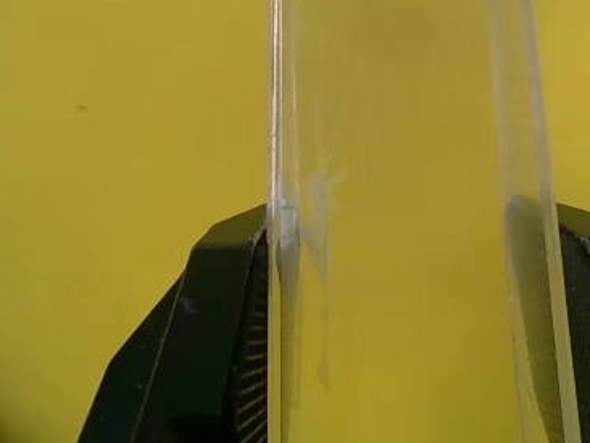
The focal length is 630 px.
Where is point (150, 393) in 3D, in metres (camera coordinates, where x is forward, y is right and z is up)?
(0.064, -0.014, -0.017)

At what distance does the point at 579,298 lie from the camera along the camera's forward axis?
0.248 ft

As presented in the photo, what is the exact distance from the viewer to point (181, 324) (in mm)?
70

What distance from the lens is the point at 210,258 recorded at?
0.252 ft

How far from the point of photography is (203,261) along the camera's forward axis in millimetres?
76

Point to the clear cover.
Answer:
(403, 202)

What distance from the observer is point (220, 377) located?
64 mm

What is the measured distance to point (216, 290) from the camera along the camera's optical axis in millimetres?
73

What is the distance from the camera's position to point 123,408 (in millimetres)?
64

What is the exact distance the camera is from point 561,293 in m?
0.083
